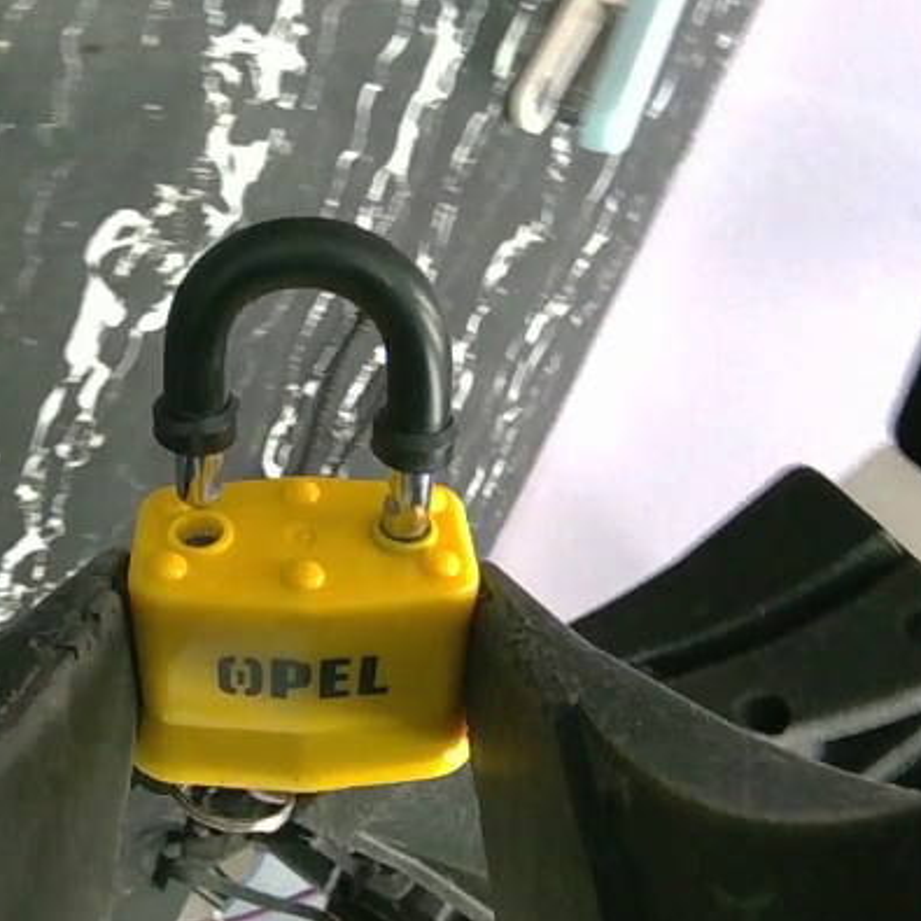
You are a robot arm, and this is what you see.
how wide is the padlock, more than 0.08 m?
No
How far is the padlock near (304, 574) away from the black shackle near (304, 252)?
0.039 m
